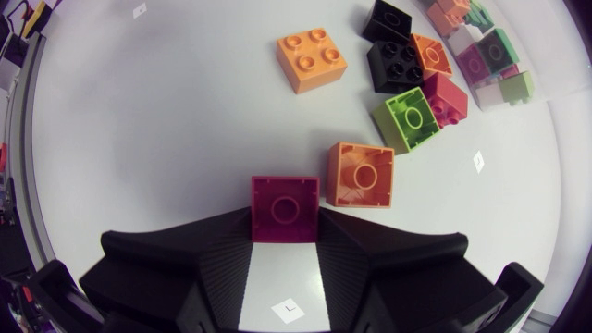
**In this picture, how far from the camera is point (269, 63)? No need to be exact. Spell it out.**
Thirteen centimetres

**what is distance of point (342, 69) to the camera
No need to be exact. Spell it out.**
Eleven centimetres

**How far do you reckon point (269, 55) is from point (252, 90)? No need to be exact. Spell it out.**
Three centimetres

**Let me know whether point (415, 218) is farther from the camera than 20 centimetres.**
No

**please estimate depth for point (252, 90)
No need to be exact. Spell it out.**
Twelve centimetres

**How far apart are point (269, 63) and point (169, 125) in real space, point to point? No need to be exact. Spell it out.**
Eight centimetres

**Does point (252, 188) lie farther from the camera than point (269, 55)?**
No

